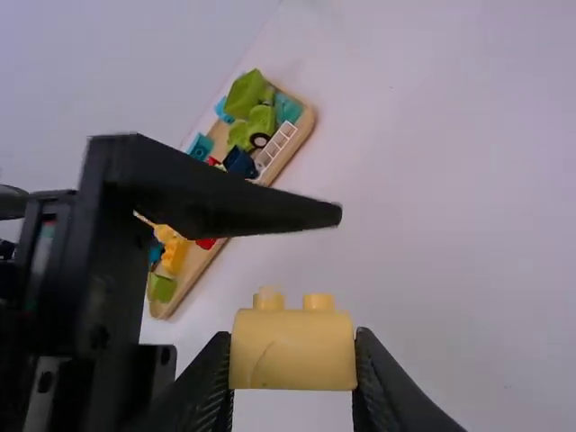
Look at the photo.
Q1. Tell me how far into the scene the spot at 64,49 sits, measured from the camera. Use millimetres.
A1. 611 millimeters

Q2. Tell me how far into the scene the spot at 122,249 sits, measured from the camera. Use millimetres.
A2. 124 millimeters

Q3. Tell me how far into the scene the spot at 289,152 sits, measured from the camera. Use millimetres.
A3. 451 millimeters

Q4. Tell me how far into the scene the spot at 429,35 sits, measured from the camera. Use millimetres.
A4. 369 millimeters

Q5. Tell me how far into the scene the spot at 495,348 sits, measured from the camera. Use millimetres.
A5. 213 millimeters

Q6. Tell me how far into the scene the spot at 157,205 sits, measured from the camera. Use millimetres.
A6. 130 millimeters

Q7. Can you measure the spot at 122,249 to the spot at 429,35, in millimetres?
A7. 380 millimeters

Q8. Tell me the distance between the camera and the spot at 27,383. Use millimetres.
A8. 98 millimeters

